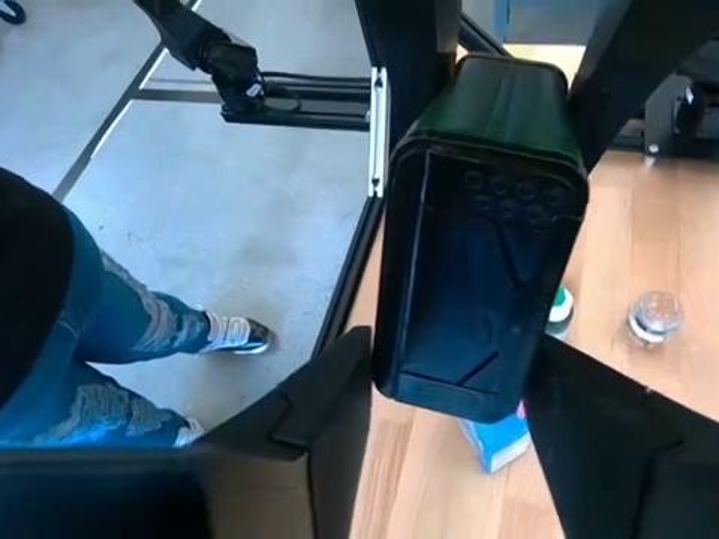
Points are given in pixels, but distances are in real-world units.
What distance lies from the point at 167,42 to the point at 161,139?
1604 mm

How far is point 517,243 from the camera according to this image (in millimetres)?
74

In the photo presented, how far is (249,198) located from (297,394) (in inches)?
71.41

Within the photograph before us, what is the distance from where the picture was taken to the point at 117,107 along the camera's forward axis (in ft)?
7.55

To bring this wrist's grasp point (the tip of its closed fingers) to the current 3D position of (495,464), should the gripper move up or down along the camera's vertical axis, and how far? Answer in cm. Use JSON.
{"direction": "down", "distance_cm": 14.1}

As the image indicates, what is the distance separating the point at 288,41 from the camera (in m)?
2.21

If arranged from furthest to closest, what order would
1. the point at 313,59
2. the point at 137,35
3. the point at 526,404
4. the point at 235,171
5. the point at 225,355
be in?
the point at 137,35 > the point at 313,59 > the point at 235,171 > the point at 225,355 > the point at 526,404

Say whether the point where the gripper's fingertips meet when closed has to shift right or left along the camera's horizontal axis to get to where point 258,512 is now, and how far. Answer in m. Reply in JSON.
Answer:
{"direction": "left", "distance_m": 0.030}

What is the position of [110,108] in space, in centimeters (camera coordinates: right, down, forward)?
(-112.1, -73.1, 230.4)

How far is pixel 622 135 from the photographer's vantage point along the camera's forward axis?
54.6 centimetres

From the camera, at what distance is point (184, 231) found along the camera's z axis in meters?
1.82

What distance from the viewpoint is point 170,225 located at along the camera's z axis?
1850 mm

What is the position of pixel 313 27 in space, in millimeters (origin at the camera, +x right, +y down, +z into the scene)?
(-200, -1095, 2212)

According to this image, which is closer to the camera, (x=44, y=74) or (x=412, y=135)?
(x=412, y=135)

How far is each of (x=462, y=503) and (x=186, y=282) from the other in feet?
4.76

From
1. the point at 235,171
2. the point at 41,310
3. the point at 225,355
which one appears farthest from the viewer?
the point at 235,171

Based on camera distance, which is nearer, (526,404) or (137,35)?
(526,404)

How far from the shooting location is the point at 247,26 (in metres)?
2.34

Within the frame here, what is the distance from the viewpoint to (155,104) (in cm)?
224.6

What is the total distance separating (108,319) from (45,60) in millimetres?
2389

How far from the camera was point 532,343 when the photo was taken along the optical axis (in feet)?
0.27

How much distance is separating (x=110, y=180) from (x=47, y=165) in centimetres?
37.1

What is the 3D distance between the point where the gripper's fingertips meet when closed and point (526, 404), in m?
0.02

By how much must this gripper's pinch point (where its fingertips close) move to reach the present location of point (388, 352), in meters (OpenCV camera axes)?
(-0.015, -0.002, -0.014)

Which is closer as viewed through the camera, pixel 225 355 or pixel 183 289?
pixel 225 355

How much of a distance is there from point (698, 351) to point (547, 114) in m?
0.46

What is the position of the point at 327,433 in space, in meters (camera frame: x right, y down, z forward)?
(-0.004, 0.022, 0.066)
